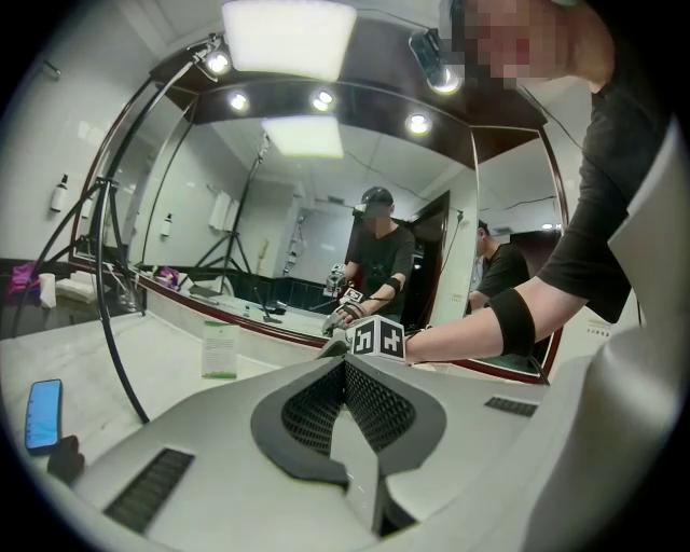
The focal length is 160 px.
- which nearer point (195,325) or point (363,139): Point (195,325)
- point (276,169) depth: 1.69 m
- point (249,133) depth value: 1.10 m
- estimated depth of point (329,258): 2.54 m
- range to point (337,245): 2.53 m
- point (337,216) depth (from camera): 2.49 m
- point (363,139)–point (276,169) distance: 1.17 m
